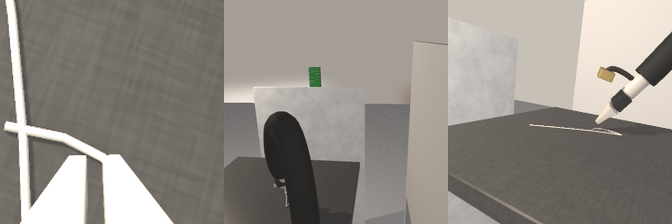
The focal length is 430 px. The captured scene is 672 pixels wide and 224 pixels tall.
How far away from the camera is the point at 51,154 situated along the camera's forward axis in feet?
0.481

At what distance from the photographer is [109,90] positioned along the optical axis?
0.504 ft

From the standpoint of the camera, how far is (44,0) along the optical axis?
15.3cm

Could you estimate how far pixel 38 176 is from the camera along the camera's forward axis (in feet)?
0.475

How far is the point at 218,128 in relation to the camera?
0.525 feet

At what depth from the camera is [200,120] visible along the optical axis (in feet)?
0.521
